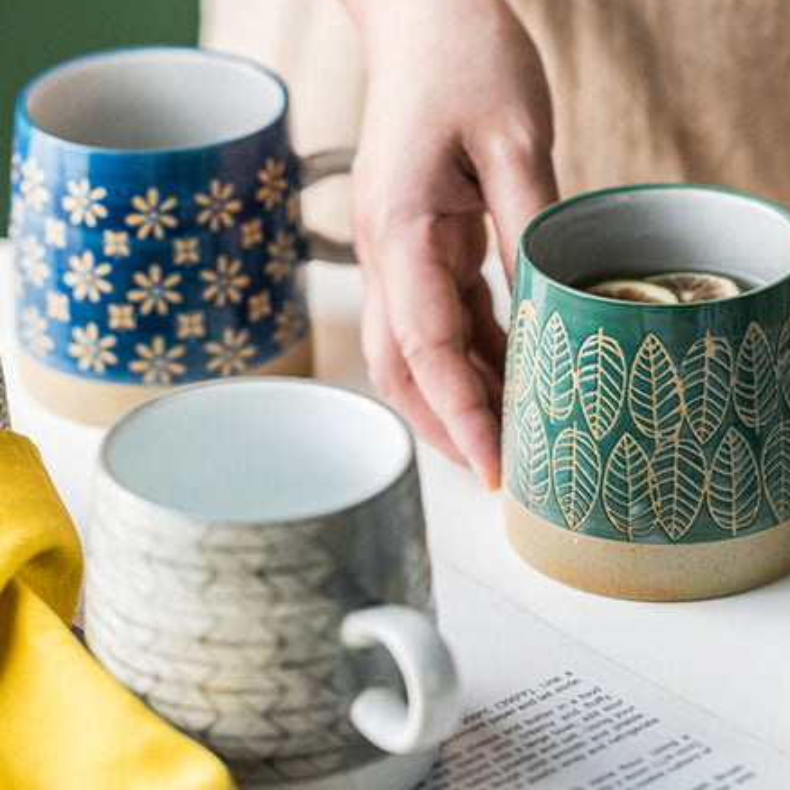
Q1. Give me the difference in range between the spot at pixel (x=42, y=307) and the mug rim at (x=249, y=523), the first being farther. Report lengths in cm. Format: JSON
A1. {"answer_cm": 22.8}

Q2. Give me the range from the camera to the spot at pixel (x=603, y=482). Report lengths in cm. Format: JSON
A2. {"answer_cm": 66.6}

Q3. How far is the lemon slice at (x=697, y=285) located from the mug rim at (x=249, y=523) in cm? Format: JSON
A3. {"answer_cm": 20.6}

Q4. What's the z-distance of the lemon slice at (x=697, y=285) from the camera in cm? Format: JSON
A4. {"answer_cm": 71.2}

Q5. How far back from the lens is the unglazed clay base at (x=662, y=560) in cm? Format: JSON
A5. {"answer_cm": 67.6}

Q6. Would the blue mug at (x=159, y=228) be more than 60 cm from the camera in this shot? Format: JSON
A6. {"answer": true}

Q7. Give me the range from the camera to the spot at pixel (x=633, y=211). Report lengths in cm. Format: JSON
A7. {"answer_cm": 72.5}

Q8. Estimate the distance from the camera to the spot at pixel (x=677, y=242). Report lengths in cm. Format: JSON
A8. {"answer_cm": 72.8}

